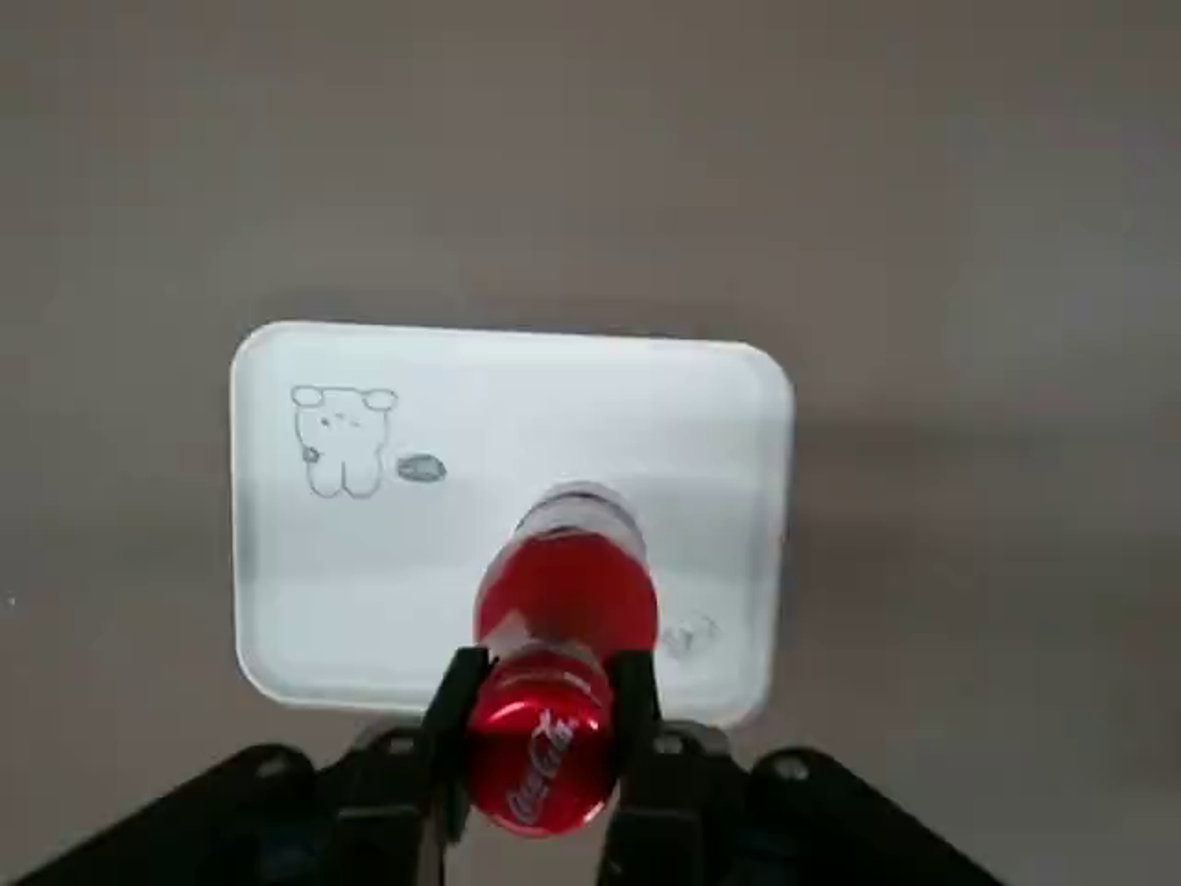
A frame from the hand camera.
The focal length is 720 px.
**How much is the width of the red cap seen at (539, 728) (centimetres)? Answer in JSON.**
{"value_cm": 2.4}

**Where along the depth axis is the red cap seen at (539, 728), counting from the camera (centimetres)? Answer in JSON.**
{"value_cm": 12.2}

